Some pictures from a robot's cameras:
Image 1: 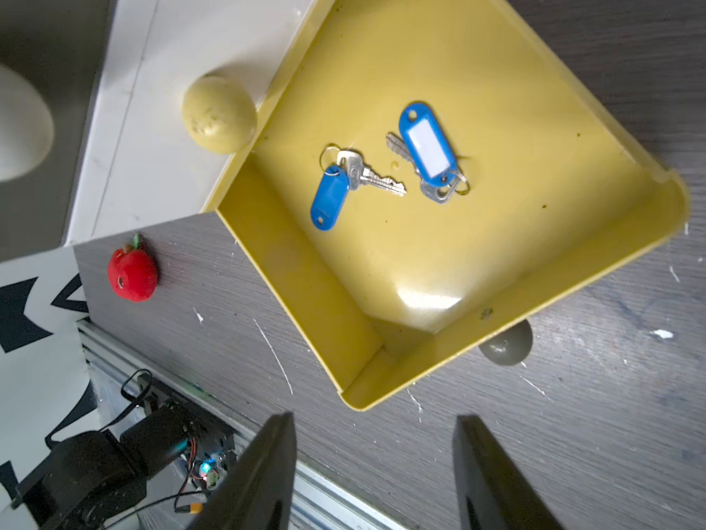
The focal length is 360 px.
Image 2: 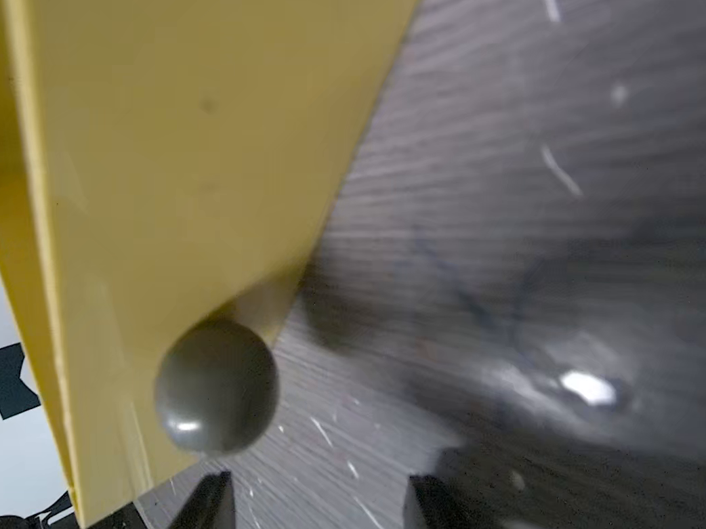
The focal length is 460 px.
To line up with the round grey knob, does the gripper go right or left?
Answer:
Left.
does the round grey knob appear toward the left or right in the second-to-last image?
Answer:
Right.
